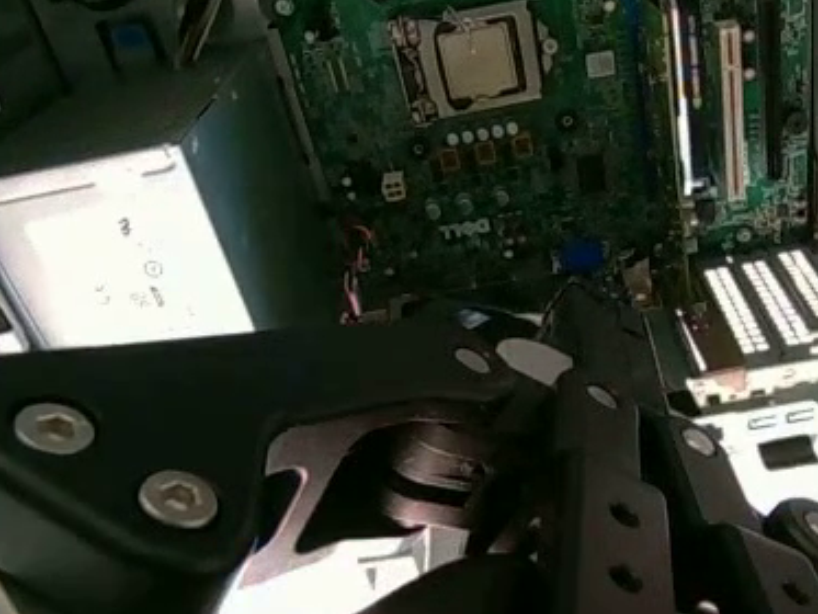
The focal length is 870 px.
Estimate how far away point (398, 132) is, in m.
0.43
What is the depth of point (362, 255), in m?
0.46
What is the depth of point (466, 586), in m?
0.08
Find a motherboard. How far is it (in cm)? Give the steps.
Location: (549, 66)
Opposite edges: (297, 94), (810, 94)
Apparent size = 810 − 297 = 513 px
Actual size ≈ 24.9 cm
Distance = focal length × actual size / apparent size = 870 × 24.9 / 513 = 42.2 cm
